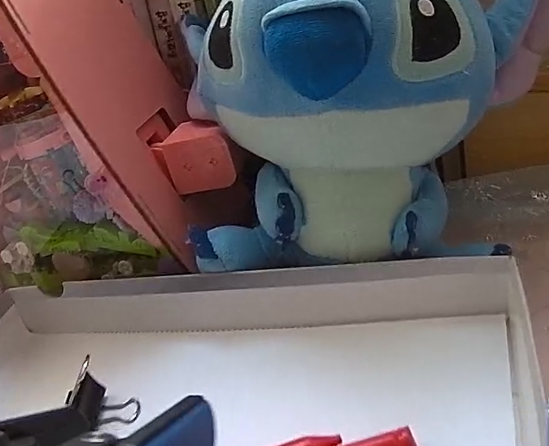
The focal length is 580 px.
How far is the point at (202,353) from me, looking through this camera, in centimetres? 29.3 centimetres or so.
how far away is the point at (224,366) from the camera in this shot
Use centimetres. The point at (224,366) sits about 28.0 centimetres away.
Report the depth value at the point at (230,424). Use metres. Somewhere near 0.245 metres.
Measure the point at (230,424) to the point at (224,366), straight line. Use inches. Roughly 1.6 inches.
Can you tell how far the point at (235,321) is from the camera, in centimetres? 30.0 centimetres or so.
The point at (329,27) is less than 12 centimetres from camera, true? No.
